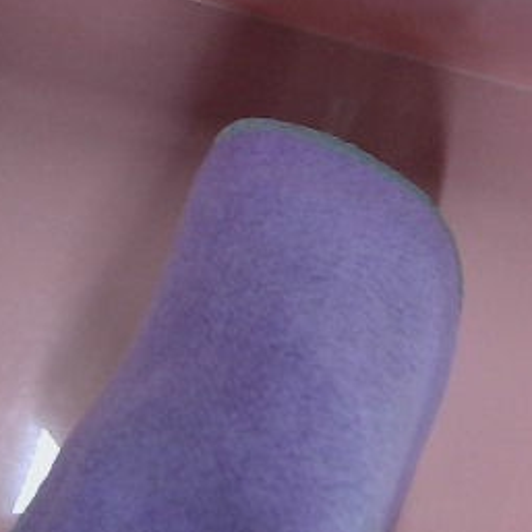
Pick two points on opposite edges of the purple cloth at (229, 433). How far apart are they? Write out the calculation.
Physical span ≈ 7.0 cm
Endpoints: (118, 370), (394, 526)
Span in the image = √((394 − 118)² + (526 − 370)²) = 317 px
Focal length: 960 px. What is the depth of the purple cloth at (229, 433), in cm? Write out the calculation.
Distance = focal length × physical span ÷ span in the image = 960 × 7.0 ÷ 317 = 21.2 cm
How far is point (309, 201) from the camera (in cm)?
22.7
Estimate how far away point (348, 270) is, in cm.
21.8
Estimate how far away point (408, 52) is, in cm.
31.6
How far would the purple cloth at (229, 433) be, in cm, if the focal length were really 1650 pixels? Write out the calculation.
Distance = focal length × physical span ÷ span in the image = 1650 × 7.0 ÷ 317 = 36.4 cm
